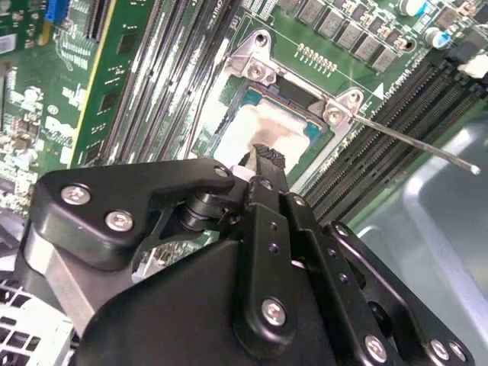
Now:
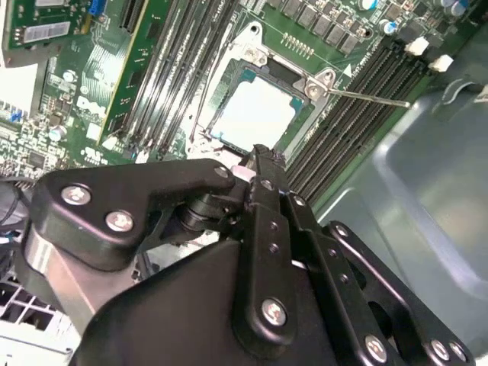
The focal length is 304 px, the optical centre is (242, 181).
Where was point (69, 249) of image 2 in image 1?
on the gripper
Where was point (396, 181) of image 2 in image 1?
[434, 231]
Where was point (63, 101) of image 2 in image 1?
[29, 122]
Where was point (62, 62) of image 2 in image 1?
[22, 77]
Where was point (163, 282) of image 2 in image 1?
on the gripper
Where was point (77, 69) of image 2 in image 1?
[42, 86]
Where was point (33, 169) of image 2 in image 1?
[4, 195]
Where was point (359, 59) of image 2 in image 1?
[395, 77]
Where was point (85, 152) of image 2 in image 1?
hidden
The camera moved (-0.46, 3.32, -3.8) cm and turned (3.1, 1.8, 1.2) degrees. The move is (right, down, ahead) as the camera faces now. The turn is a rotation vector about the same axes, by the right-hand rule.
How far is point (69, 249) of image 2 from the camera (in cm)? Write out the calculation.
In image 1: it moves with the camera, so can't triangulate
Depth ~ 6.5 cm
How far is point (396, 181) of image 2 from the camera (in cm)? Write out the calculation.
In image 1: (434, 231)
Lens distortion: small
Without the rotation = (434, 231) rotated by (-3.1, -1.8, -1.2) degrees = (424, 243)
Parallax in y = 243 - 181 = 62 px
Pixels from centre = 243 - 181 = 62 px
Depth = (focal length * move down - pixels from centre * move ahead) / parallax = (304 * 3.32 - 62 * (-3.8)) / 62 = (1009.28 - (-235.6)) / 62 = 1244.88 / 62 = 20.1 cm
